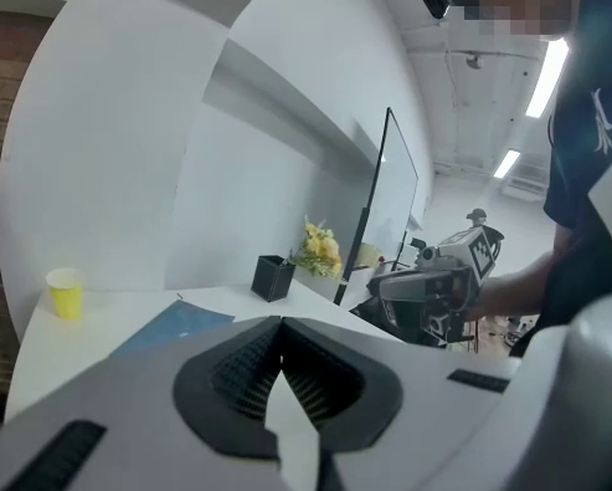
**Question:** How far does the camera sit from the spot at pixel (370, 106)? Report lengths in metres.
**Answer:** 0.989

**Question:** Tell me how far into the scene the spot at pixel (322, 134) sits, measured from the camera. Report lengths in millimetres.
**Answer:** 909

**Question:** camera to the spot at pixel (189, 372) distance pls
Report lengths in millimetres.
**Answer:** 51

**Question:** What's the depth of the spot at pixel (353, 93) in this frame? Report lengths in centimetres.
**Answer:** 81.1

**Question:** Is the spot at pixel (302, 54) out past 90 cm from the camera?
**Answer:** nope

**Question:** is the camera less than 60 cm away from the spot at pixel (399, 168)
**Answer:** nope

